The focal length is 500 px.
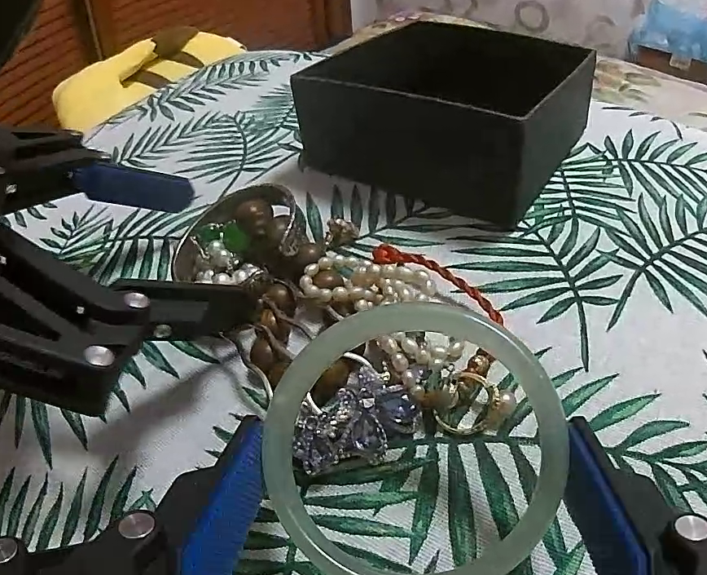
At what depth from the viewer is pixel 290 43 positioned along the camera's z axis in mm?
1261

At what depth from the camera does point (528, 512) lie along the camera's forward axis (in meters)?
0.104

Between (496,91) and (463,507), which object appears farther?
(496,91)

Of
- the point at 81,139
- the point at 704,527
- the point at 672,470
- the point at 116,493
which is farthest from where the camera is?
the point at 81,139

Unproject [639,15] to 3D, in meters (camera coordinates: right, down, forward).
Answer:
(1.107, -1.109, 1.557)

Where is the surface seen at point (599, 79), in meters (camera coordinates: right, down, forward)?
(0.593, -0.523, 1.061)

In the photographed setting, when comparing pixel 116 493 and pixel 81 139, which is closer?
pixel 116 493

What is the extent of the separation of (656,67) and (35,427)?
6.451 ft

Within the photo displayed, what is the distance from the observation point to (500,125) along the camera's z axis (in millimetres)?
188

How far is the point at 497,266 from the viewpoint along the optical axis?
20.6 cm

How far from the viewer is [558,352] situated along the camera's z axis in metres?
0.170

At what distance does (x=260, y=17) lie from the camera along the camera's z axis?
1133mm

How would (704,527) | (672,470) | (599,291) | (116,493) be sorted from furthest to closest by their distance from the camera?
(599,291), (116,493), (672,470), (704,527)

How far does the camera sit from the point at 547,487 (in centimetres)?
10.4

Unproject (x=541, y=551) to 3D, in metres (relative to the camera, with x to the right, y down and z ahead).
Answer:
(0.051, 0.075, 0.120)

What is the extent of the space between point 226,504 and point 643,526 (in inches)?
2.90

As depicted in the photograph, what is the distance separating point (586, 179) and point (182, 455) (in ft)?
0.770

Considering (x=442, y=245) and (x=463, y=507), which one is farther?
(x=442, y=245)

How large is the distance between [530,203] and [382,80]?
5.41 inches

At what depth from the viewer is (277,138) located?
12.46 inches

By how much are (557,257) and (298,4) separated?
1.296m

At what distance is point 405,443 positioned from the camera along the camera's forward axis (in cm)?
15.3

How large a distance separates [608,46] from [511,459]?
2.130 m
